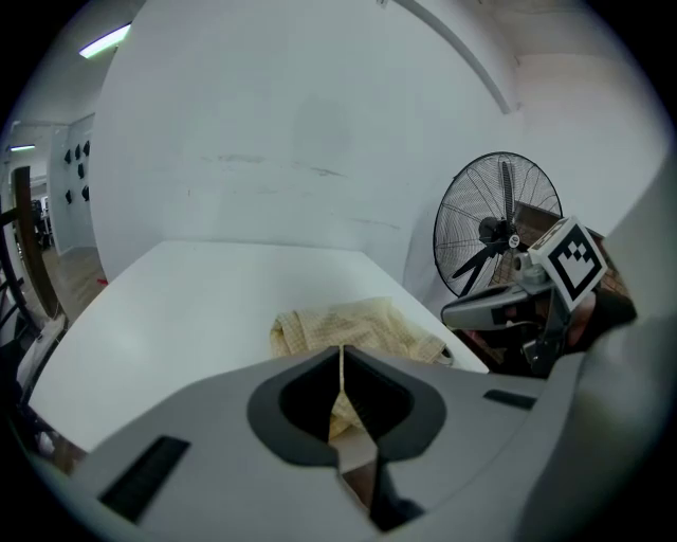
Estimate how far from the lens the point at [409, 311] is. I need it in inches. 15.1
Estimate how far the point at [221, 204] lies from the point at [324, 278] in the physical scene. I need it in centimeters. 43.7
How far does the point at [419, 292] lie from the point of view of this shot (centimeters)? 103.4
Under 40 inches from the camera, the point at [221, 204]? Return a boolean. True
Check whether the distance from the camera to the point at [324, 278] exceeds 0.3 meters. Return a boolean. True
